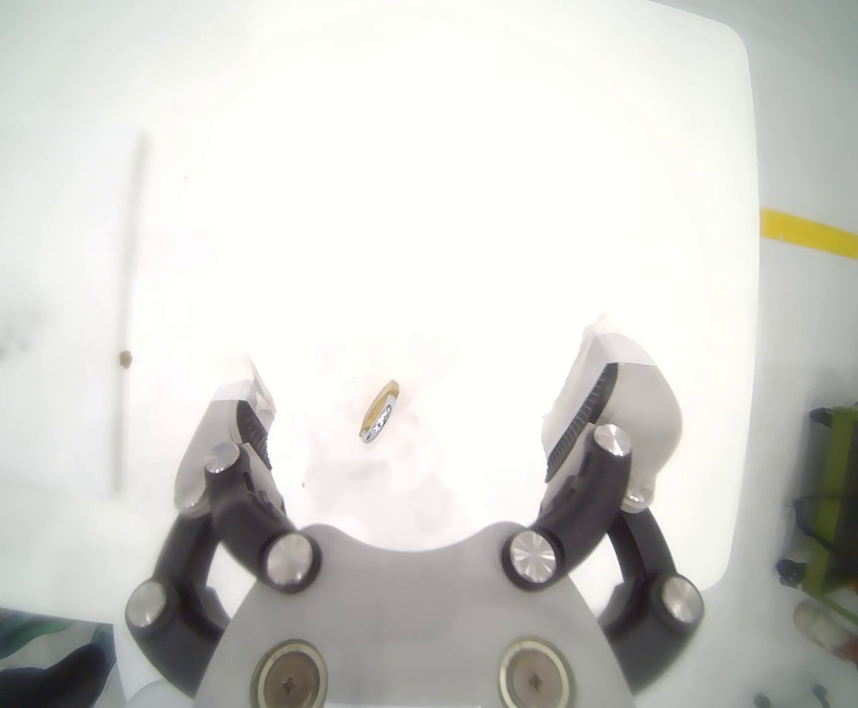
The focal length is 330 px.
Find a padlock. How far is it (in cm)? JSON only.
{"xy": [379, 418], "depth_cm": 26.8}
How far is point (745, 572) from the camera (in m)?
0.34
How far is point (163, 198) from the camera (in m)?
0.25
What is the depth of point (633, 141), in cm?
28.5
